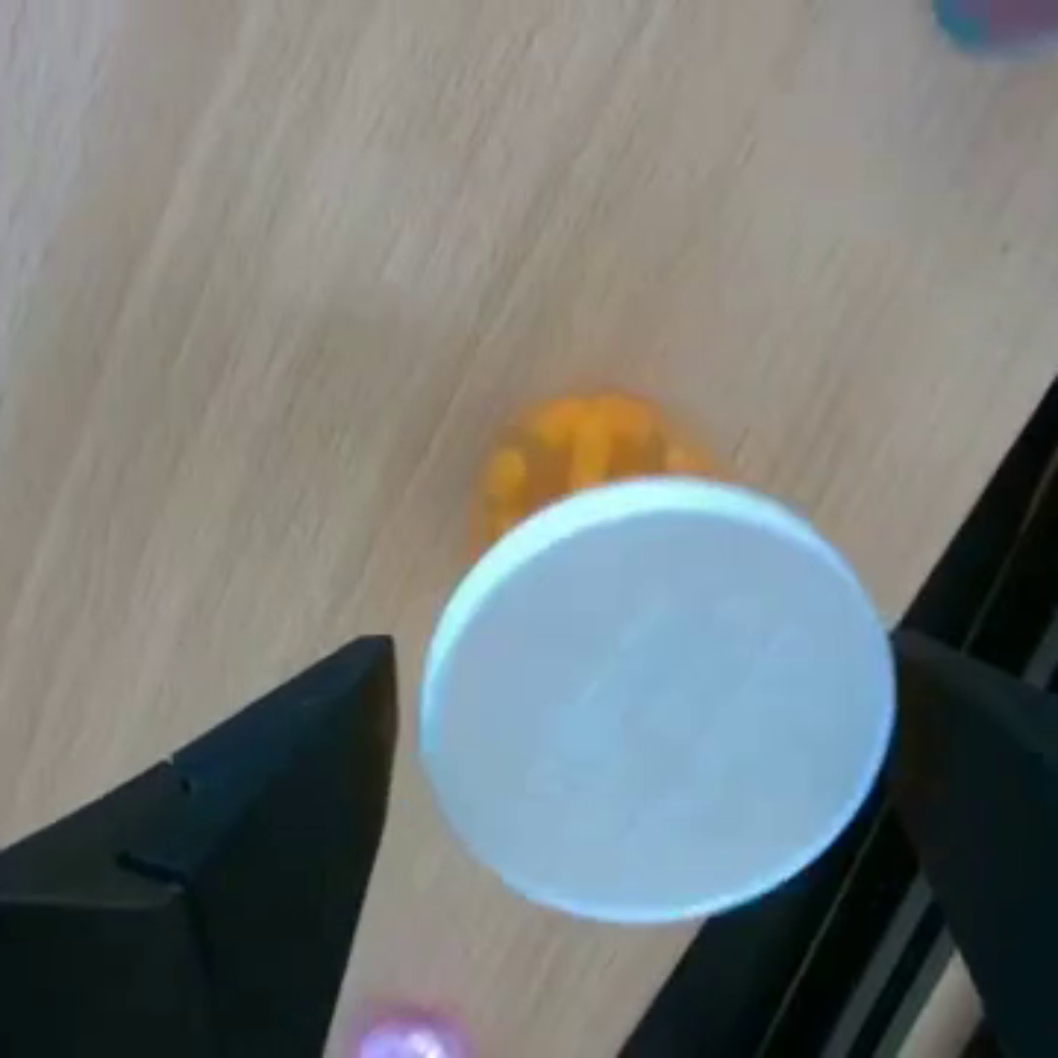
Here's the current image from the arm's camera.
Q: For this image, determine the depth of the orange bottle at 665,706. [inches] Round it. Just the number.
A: 4
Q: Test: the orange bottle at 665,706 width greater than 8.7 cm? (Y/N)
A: N
